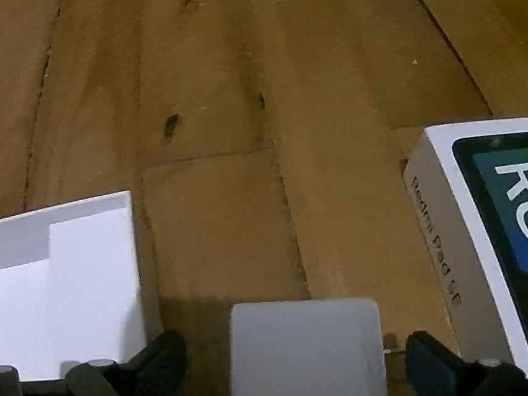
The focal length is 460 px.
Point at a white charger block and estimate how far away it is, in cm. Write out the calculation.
Pixel: (309, 373)
Edge pixels: (231, 375), (384, 369)
Size in the image = sqrt((384 - 231)^2 + (375 - 369)^2) = 153 px
True size: about 5.3 cm
Depth = focal length * true size / size in the image = 460 * 5.3 / 153 = 15.9 cm
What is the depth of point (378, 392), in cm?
15.1
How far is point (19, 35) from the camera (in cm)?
27.4
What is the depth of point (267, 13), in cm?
28.6
